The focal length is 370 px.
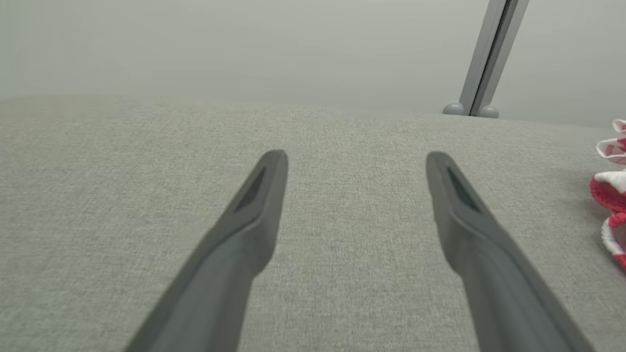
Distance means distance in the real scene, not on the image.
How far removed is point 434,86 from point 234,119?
1.422 feet

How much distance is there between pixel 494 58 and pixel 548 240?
49.0cm

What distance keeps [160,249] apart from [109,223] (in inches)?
1.58

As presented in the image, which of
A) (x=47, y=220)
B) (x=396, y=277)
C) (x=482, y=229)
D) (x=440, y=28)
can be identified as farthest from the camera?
(x=440, y=28)

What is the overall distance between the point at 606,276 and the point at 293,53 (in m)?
0.549

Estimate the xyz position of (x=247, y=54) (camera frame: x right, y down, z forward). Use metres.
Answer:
(-0.112, -0.212, 0.637)

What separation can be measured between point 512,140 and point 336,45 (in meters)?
0.373

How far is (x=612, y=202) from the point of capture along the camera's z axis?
22.0 cm

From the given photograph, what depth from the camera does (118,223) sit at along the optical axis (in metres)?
0.236

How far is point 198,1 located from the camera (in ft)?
1.924

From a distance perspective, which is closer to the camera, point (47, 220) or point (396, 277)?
point (396, 277)

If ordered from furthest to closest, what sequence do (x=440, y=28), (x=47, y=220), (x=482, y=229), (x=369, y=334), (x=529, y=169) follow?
(x=440, y=28)
(x=529, y=169)
(x=47, y=220)
(x=369, y=334)
(x=482, y=229)

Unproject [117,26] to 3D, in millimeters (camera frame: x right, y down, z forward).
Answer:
(-324, -249, 626)

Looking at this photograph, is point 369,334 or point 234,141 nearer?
point 369,334

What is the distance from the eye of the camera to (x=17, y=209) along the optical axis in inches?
9.68

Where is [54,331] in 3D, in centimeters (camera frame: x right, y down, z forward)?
(-11.5, 6.9, 18.5)

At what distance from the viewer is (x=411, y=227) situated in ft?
0.758

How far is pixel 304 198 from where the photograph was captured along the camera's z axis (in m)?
0.253

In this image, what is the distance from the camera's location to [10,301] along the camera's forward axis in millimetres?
196

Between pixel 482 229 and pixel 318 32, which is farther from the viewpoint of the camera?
pixel 318 32

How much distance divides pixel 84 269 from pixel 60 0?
0.589 metres

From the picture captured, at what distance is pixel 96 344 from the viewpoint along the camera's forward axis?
181mm

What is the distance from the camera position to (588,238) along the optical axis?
22.5cm
